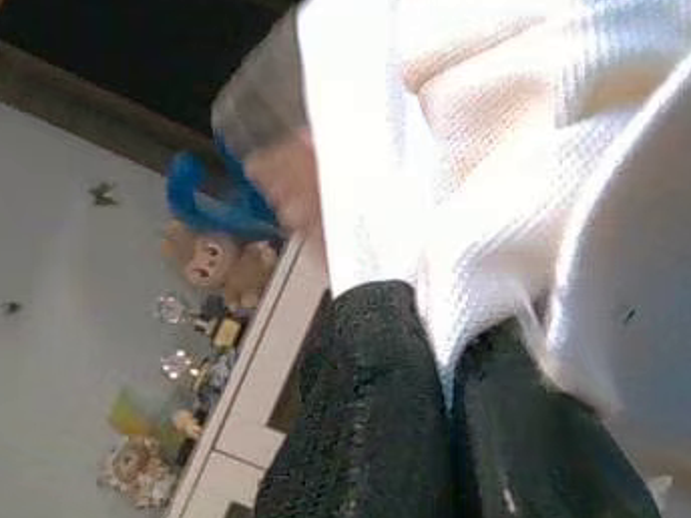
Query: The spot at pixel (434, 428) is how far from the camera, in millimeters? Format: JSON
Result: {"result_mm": 66}
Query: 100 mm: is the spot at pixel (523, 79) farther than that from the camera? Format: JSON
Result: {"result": false}
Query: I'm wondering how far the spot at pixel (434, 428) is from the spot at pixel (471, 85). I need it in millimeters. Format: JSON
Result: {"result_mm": 42}
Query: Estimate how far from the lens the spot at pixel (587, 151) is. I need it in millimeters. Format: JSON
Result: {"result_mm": 75}
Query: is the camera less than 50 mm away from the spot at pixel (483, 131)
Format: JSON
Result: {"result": false}
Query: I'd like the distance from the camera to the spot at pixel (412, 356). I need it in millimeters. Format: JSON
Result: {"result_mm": 72}
